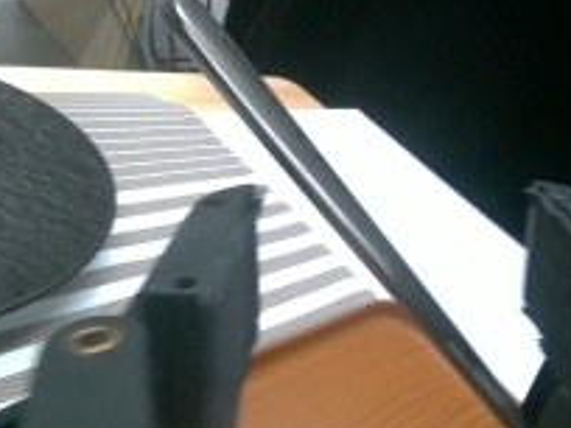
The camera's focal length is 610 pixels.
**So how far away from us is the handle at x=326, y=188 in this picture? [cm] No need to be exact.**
About 11 centimetres.

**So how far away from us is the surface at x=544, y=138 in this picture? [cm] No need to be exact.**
About 110 centimetres.

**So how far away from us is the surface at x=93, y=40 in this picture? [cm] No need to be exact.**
About 170 centimetres.

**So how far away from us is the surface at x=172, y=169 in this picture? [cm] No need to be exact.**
About 42 centimetres.

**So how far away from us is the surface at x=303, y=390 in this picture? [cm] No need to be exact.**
About 30 centimetres.

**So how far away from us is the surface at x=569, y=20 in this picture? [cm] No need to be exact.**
About 104 centimetres.

